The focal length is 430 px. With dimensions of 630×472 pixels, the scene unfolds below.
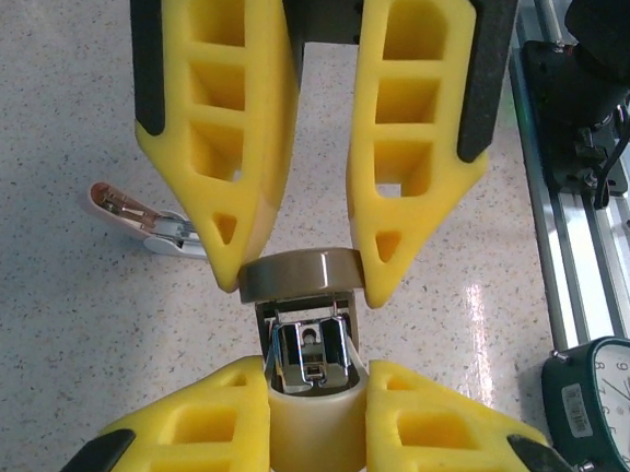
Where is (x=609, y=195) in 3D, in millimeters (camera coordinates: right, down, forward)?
(267, -37, 383)

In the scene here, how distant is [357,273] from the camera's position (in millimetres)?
85

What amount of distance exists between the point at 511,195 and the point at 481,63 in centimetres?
34.2

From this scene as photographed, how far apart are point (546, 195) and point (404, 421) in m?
0.377

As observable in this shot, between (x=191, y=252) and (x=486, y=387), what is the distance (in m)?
0.239

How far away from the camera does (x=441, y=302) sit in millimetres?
331

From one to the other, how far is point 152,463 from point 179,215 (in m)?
0.291

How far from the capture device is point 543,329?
0.325 metres

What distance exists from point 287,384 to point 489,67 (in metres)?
0.068

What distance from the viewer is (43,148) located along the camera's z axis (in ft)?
1.246

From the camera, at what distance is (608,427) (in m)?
0.245

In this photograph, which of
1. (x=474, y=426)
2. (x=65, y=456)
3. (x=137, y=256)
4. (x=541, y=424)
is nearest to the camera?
(x=474, y=426)

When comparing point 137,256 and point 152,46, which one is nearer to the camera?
point 152,46

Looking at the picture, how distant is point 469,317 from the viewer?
0.327 m

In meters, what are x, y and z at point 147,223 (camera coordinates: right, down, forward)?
(-0.126, -0.009, 0.318)

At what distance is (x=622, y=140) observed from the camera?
363 mm

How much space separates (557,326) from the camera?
0.327 m

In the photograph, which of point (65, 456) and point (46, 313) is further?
point (46, 313)

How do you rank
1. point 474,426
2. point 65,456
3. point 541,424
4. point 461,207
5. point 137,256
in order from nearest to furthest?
point 474,426 < point 65,456 < point 541,424 < point 137,256 < point 461,207

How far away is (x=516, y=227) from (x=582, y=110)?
13.3cm

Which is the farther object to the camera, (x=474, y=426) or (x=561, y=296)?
(x=561, y=296)

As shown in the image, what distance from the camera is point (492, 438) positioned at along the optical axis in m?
0.061

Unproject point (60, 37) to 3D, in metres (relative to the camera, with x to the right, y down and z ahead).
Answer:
(-0.273, -0.213, 0.448)
